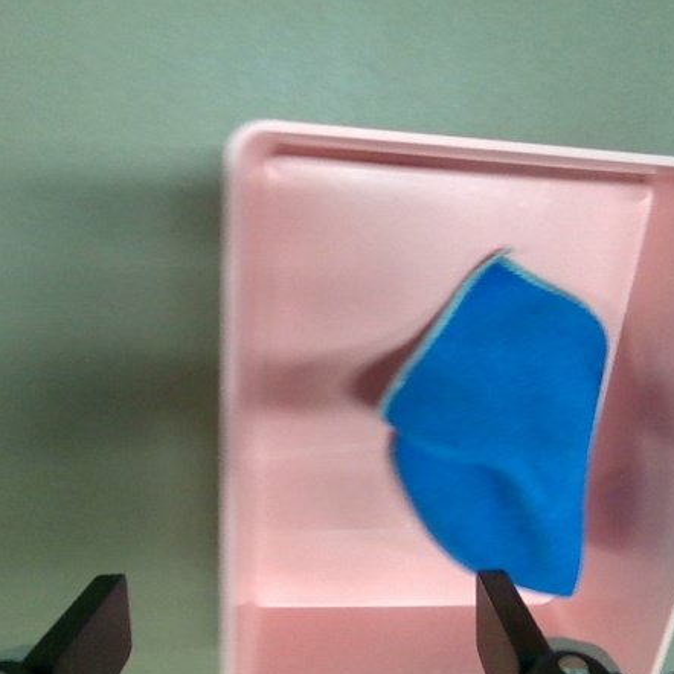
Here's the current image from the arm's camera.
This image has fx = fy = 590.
How long is the cloth at (508, 432) in actual size? Answer in a sentence.

It's about 183 millimeters long.

will need to grip the cloth at (508, 432), how wide is it
Tell me briefly.

The cloth at (508, 432): about 112 millimeters.

I need to know which of the cloth at (508, 432) and the pink bin at (311, 502) is farther from the camera. Answer in a sentence.

The farther one is the pink bin.

